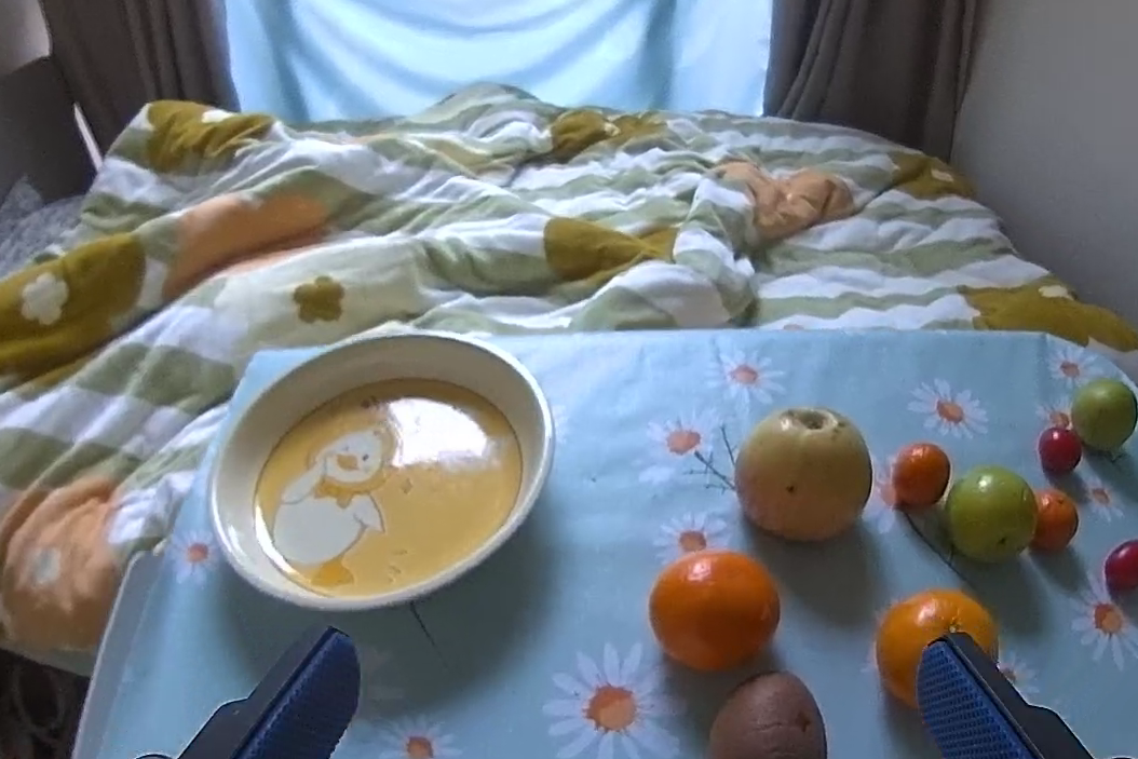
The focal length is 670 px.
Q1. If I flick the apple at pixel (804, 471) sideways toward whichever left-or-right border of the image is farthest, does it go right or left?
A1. left

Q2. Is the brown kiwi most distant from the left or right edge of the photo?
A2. left

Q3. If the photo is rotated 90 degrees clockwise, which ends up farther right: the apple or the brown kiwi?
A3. the apple

